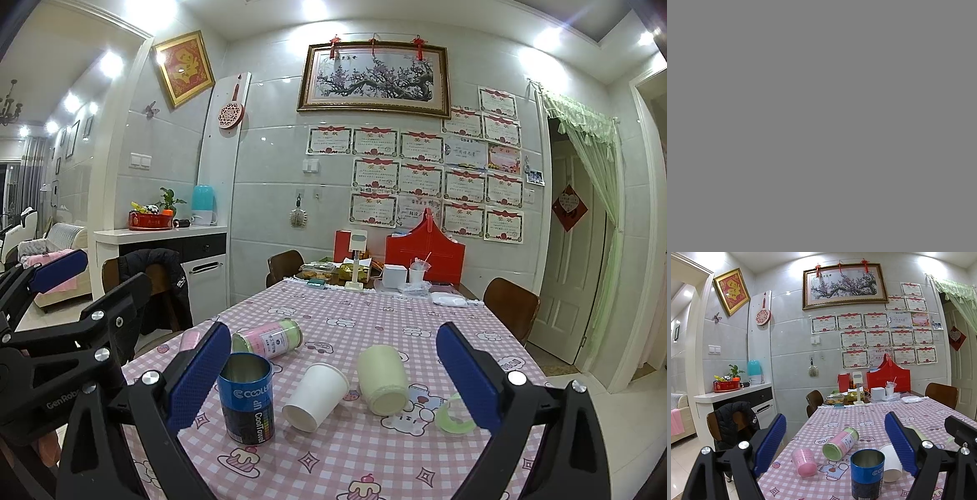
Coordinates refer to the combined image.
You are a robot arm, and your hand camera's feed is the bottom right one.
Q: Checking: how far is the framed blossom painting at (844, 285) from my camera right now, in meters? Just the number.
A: 1.432
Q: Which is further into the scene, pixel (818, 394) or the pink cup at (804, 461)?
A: pixel (818, 394)
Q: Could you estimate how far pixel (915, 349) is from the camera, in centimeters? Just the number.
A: 135.1
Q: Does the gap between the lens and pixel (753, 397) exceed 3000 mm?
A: No
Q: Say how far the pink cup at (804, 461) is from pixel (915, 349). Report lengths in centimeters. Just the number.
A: 153.6
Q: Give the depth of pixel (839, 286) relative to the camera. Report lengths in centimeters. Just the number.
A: 144.4
